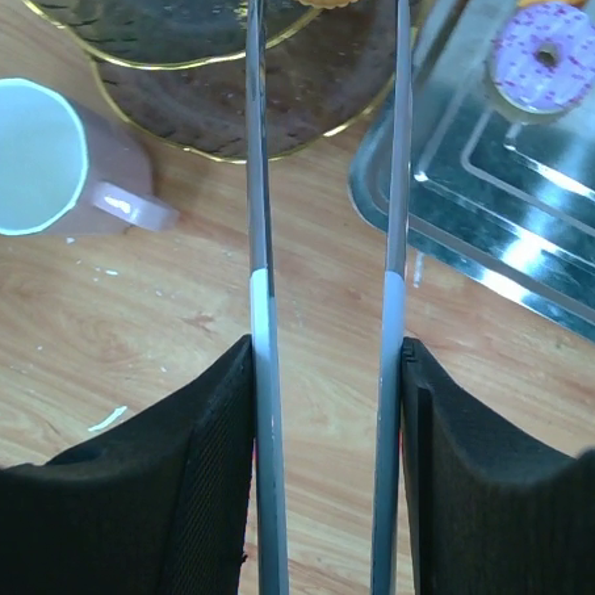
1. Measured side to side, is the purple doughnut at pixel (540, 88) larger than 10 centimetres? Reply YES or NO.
NO.
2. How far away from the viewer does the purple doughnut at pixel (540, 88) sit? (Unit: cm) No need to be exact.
35 centimetres.
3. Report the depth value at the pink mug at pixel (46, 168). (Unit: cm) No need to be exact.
34 centimetres.
